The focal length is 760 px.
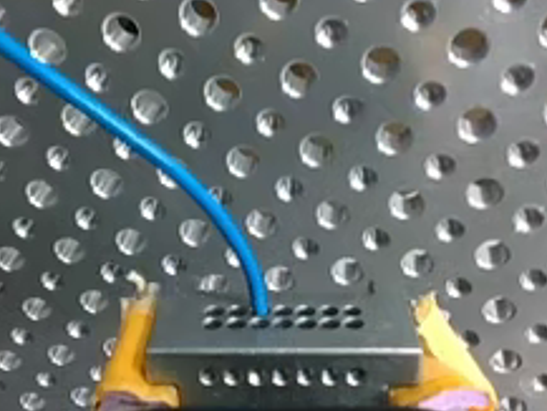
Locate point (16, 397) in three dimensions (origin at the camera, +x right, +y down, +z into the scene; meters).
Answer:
(-0.091, 0.068, 0.267)

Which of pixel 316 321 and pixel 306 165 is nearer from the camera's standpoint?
pixel 316 321

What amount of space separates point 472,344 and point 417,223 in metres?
0.05

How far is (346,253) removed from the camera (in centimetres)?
21.5

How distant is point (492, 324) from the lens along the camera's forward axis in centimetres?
22.2

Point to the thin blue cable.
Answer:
(109, 119)

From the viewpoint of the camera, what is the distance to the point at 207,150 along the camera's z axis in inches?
7.95

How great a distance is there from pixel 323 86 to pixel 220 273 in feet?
0.22

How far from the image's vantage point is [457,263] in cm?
21.2

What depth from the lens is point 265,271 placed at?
22.2 centimetres

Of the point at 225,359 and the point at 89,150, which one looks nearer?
the point at 225,359

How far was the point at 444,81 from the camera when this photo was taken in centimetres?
18.3

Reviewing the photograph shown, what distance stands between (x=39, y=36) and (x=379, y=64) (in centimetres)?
8.5

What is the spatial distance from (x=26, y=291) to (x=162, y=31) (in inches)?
3.96

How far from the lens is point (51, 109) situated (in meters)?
0.20

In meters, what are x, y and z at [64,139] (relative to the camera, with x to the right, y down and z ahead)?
(-0.057, -0.018, 0.205)

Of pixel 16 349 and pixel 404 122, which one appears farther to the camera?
pixel 16 349

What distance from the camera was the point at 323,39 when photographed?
182mm

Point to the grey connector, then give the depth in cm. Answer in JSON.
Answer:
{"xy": [286, 344], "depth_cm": 12.1}
